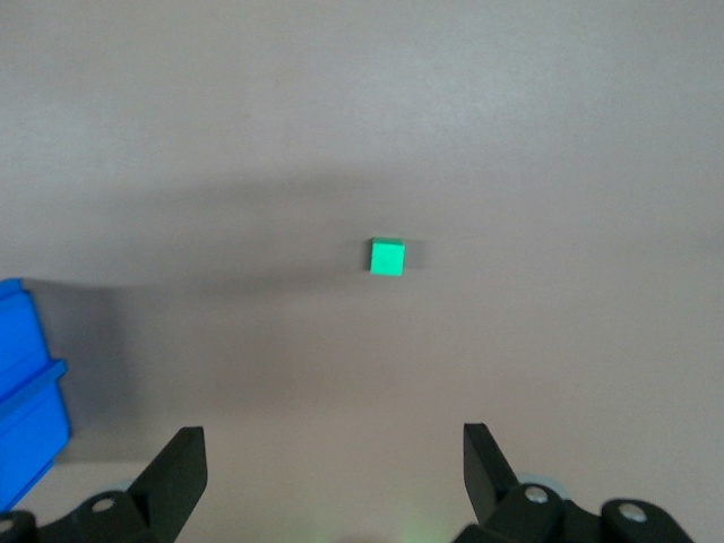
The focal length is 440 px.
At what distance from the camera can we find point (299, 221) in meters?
0.52

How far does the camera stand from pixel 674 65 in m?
0.46

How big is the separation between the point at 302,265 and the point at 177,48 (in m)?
0.27

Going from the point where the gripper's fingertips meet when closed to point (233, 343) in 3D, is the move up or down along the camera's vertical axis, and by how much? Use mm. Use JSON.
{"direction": "down", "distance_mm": 32}

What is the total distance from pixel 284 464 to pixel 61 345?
34.3cm

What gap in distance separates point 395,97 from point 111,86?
12.32 inches

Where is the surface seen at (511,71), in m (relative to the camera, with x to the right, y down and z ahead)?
(0.158, -0.217, 0.467)

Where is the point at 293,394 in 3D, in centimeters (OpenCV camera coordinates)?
(-9.6, 16.4, 59.3)

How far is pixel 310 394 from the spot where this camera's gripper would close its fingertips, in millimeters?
445

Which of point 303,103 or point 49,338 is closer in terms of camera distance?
point 303,103

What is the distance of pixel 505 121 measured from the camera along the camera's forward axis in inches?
19.00

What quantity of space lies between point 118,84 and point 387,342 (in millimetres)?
432

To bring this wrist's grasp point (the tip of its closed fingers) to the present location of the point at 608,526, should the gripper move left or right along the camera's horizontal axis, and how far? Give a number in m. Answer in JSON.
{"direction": "right", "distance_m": 0.064}

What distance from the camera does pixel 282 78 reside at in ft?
1.55

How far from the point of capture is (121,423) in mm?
611

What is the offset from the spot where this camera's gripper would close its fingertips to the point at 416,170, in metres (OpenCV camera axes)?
(0.070, -0.178, 0.337)

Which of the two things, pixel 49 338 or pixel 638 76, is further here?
pixel 49 338

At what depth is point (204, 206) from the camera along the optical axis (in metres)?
0.52

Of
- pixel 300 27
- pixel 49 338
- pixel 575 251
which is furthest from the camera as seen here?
pixel 49 338

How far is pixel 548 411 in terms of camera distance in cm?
59.4

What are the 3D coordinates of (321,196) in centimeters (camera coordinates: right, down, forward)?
(-5.0, -9.0, 51.2)

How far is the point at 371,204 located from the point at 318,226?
2.71 inches

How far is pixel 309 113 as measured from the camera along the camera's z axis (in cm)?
48.4

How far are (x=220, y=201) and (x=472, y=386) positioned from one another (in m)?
0.40

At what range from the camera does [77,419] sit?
2.004ft

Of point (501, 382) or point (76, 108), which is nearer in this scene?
point (76, 108)

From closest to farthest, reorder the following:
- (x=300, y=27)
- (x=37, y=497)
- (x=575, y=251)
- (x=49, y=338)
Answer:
1. (x=300, y=27)
2. (x=575, y=251)
3. (x=49, y=338)
4. (x=37, y=497)
